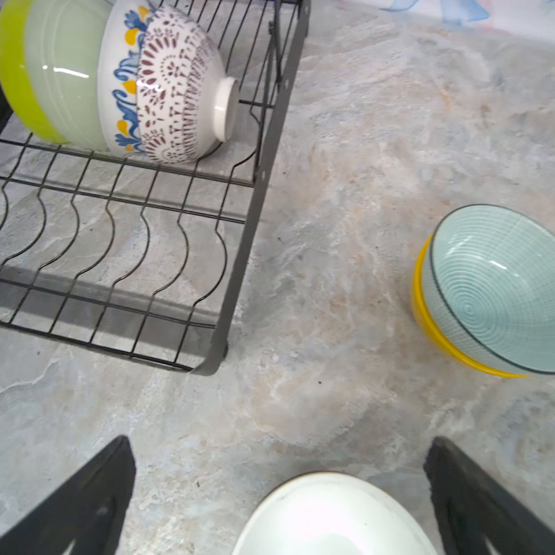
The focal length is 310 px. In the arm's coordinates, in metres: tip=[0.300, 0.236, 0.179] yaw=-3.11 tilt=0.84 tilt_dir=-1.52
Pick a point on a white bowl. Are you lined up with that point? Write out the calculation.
White bowl: at (334, 519)
Going straight down, the gripper lands at: (290, 427)
Error right in the image ≈ 0.030 m
Error up in the image ≈ -0.050 m
Image right, in the arm's axes = (cos(yaw), sin(yaw)) = (cos(-3.11), sin(-3.11)) = (-1.000, -0.032)
Image up, in the arm's axes = (-sin(yaw), cos(yaw)) = (0.032, -1.000)
Move = error right × image right + error up × image up = 0.030 × (-1.000, -0.032) + (-0.050) × (0.032, -1.000) = (-0.032, 0.049) m
Goal = tip + move = (0.300, 0.236) + (-0.032, 0.049) = (0.268, 0.285) m
Distance to move = √((-0.032)² + 0.049²) = 0.059 m
Lined up (within 0.02 m)? 0.059 ≥ 0.02, so no
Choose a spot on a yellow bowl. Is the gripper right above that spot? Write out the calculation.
Yellow bowl: at (436, 331)
Going straight down, the gripper lands at: (290, 427)
Error right in the image ≈ 0.101 m
Error up in the image ≈ 0.060 m
Image right, in the arm's axes = (cos(yaw), sin(yaw)) = (cos(-3.11), sin(-3.11)) = (-1.000, -0.032)
Image up, in the arm's axes = (-sin(yaw), cos(yaw)) = (0.032, -1.000)
Move = error right × image right + error up × image up = 0.101 × (-1.000, -0.032) + 0.060 × (0.032, -1.000) = (-0.099, -0.063) m
Goal = tip + move = (0.300, 0.236) + (-0.099, -0.063) = (0.201, 0.173) m
Distance to move = √((-0.099)² + (-0.063)²) = 0.117 m
Lined up (within 0.02 m)? 0.117 ≥ 0.02, so no
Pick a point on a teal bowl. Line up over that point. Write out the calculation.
Teal bowl: at (512, 292)
Going straight down, the gripper lands at: (290, 427)
Error right in the image ≈ 0.177 m
Error up in the image ≈ 0.094 m
Image right, in the arm's axes = (cos(yaw), sin(yaw)) = (cos(-3.11), sin(-3.11)) = (-1.000, -0.032)
Image up, in the arm's axes = (-sin(yaw), cos(yaw)) = (0.032, -1.000)
Move = error right × image right + error up × image up = 0.177 × (-1.000, -0.032) + 0.094 × (0.032, -1.000) = (-0.174, -0.100) m
Goal = tip + move = (0.300, 0.236) + (-0.174, -0.100) = (0.126, 0.136) m
Distance to move = √((-0.174)² + (-0.100)²) = 0.201 m
Already lined up (within 0.02 m)? 0.201 ≥ 0.02, so no
